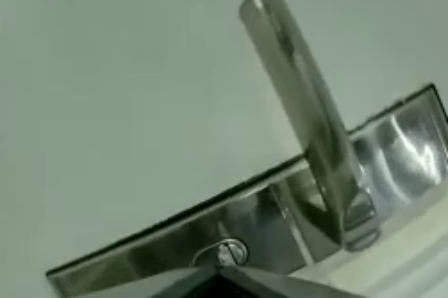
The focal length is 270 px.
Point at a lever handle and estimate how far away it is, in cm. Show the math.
Pixel: (297, 93)
Endpoints: (291, 125), (337, 105)
Size in the image = √((337 − 291)² + (125 − 105)²) = 50 px
True size ≈ 2.2 cm
Depth = focal length × true size ÷ size in the image = 270 × 2.2 ÷ 50 = 11.9 cm
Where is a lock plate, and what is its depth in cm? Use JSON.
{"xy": [416, 143], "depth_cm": 17.0}
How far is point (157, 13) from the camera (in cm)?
18.1
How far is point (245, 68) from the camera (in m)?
0.180
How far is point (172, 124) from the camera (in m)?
0.180
